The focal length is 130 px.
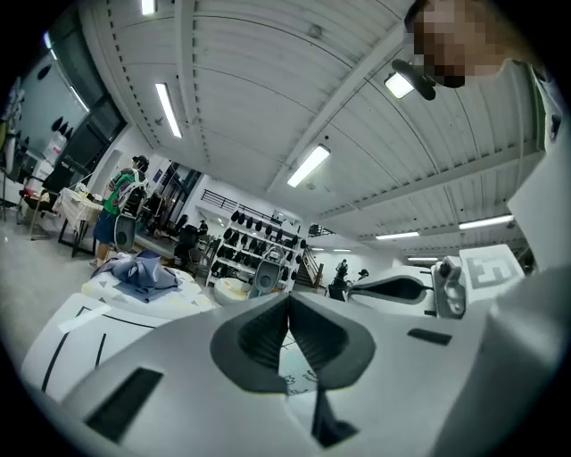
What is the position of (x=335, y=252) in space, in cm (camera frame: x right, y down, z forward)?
(187.4, 93.5, 496.7)

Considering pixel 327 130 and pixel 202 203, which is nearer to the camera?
pixel 327 130

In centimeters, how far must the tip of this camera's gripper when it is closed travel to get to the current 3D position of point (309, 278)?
535.5

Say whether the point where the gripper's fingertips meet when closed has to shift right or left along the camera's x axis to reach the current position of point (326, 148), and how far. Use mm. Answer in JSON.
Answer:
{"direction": "right", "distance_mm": 509}

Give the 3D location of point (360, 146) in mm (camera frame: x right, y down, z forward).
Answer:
(1105, -1202, 1674)

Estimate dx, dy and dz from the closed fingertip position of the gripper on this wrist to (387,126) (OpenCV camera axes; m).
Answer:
(1.262, -1.327, 1.099)

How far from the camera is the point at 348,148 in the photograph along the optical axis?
1.794 metres

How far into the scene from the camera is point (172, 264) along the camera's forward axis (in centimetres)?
250.7

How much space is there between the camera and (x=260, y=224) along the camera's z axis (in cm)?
310.9

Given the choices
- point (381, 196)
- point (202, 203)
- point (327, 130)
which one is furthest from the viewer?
point (202, 203)

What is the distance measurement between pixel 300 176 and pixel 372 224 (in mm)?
2863

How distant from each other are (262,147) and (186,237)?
260.0 cm

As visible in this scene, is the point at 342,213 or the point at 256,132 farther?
the point at 342,213

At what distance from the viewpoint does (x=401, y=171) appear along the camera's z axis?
173.1 cm

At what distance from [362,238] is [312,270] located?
7.284ft

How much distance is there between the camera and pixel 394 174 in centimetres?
185.2

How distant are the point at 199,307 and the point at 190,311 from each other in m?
0.079

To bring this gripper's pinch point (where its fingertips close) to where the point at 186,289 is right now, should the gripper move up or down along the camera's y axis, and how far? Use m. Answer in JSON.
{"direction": "down", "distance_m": 0.369}

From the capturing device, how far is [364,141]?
1566 millimetres

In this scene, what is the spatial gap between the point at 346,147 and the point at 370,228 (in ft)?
10.006

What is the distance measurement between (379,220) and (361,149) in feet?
7.692

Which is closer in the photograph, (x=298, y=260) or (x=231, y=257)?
(x=231, y=257)

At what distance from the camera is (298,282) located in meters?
4.942

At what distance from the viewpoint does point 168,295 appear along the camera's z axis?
556mm

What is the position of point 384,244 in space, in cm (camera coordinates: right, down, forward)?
(350.8, 58.0, 415.8)

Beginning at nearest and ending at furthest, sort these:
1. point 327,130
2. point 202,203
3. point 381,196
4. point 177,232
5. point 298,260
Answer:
point 327,130
point 381,196
point 298,260
point 177,232
point 202,203

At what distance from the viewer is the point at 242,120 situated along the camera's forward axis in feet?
5.908
